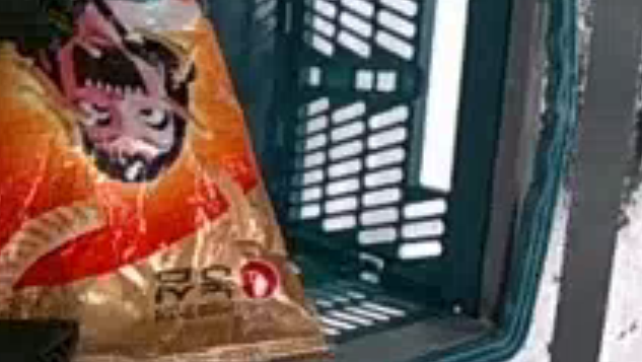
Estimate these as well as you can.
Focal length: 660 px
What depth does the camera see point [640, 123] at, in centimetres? 221.5 centimetres.
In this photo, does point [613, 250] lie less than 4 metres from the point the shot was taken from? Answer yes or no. Yes.
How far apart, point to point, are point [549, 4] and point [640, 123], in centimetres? 221.2 centimetres.
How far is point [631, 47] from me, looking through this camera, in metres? 2.090 metres.
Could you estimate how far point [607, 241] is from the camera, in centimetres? 221.1 centimetres.
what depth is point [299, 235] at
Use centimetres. 34.1 centimetres.
